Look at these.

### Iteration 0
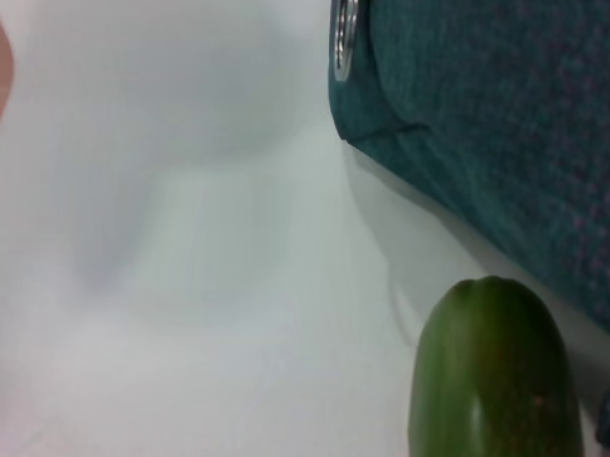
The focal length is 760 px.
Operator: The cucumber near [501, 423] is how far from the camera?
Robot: 18.4 cm

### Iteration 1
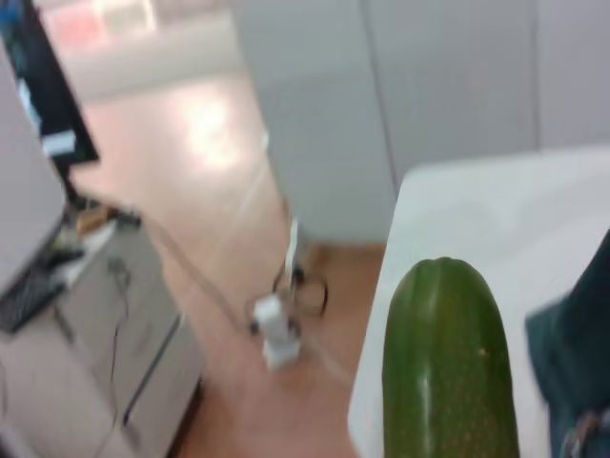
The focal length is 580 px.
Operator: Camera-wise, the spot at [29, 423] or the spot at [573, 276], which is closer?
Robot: The spot at [573, 276]
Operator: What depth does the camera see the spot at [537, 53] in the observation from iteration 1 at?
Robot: 132.1 cm
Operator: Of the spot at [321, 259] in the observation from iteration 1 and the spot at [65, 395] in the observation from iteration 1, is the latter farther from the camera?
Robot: No
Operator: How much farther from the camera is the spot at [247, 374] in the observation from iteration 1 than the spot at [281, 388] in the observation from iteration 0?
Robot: 132.7 cm
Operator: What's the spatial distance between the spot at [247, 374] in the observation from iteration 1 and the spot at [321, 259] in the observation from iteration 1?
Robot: 48.0 cm
